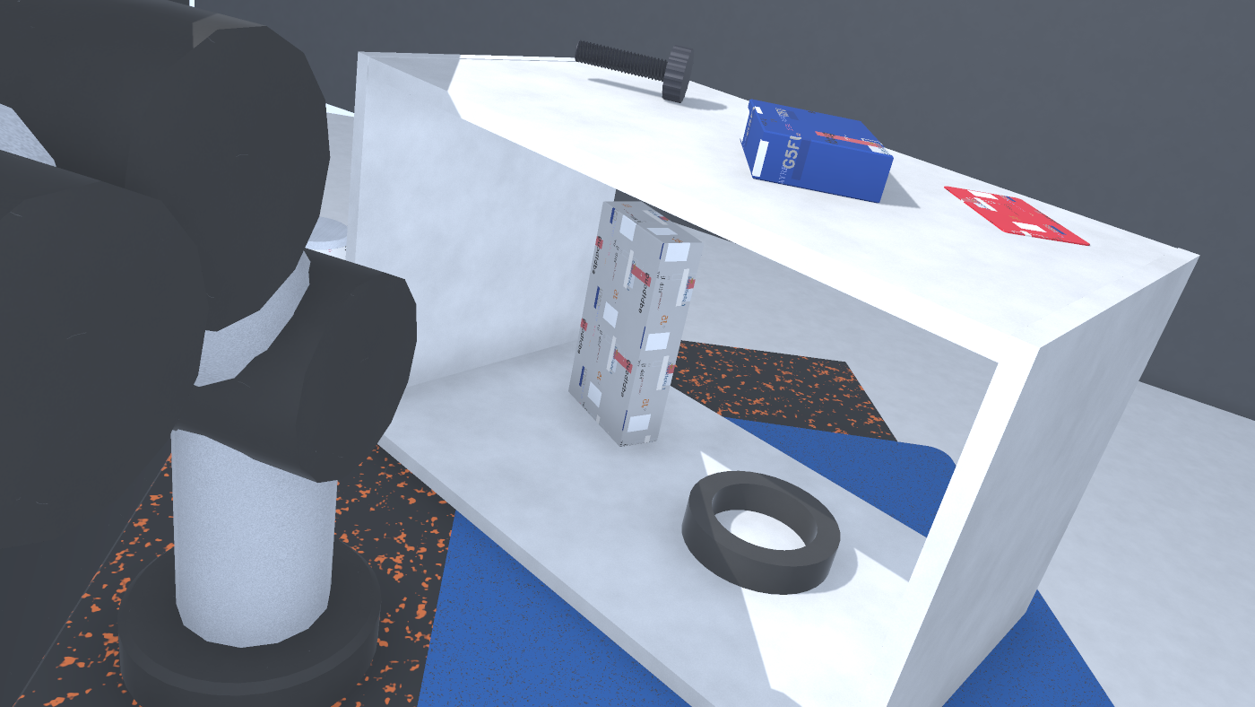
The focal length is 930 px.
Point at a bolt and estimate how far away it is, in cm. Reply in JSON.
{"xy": [644, 65], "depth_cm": 66.2}
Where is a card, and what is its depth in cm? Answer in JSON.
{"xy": [1015, 216], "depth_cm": 54.6}
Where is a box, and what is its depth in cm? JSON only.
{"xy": [633, 319], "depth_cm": 70.9}
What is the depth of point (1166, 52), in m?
3.195
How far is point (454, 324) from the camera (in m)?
0.772
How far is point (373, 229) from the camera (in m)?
0.670
